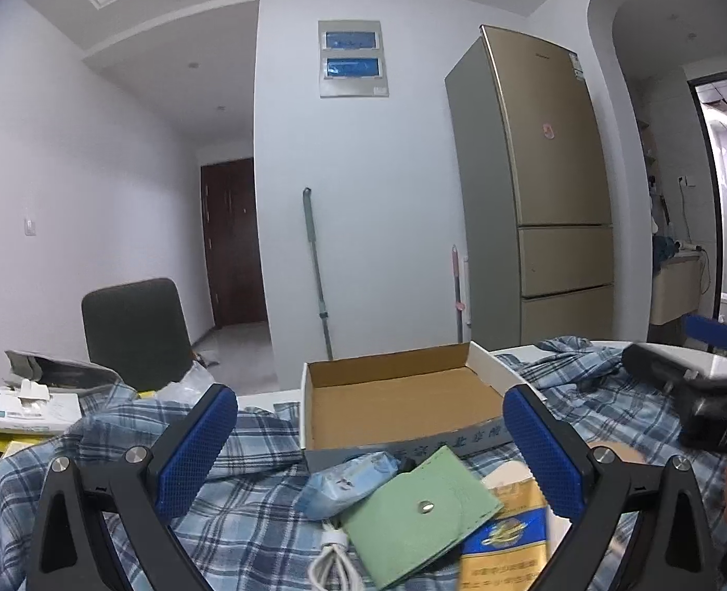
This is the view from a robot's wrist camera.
point (553, 301) distance from viewpoint (cm) = 101.7
3D distance between point (553, 301) and point (609, 117) (cm) = 104.9
real distance point (380, 293) to point (314, 396) (cm) = 105.4
point (454, 175) z distance from camera (cm) = 140.2
viewer distance to point (314, 396) (cm) = 40.1
sensor-to-point (293, 318) distance (cm) = 139.9
